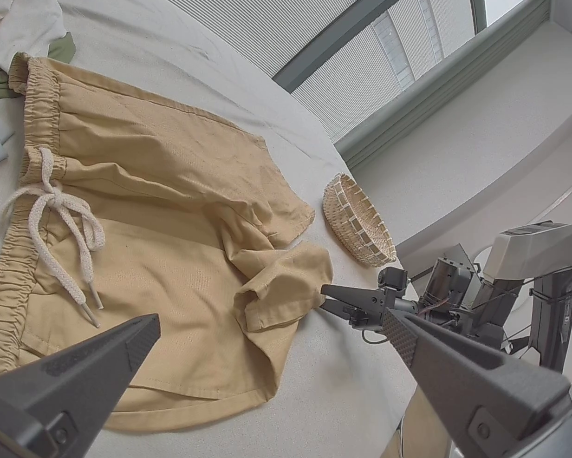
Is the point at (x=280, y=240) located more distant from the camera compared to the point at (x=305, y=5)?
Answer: no
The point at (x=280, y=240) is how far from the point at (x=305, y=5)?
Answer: 1.350 m
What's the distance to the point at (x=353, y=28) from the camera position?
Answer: 1.041 m
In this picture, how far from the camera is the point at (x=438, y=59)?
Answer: 1.379 m
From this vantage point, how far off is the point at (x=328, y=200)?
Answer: 0.568 m
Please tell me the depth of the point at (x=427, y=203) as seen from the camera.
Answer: 1.767 m
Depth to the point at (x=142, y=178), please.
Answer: 0.185 m
